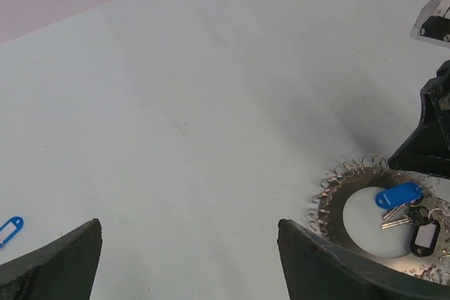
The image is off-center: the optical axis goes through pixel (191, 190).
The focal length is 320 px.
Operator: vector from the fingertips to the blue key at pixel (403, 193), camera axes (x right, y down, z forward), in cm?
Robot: (25.1, -1.4, 22.1)
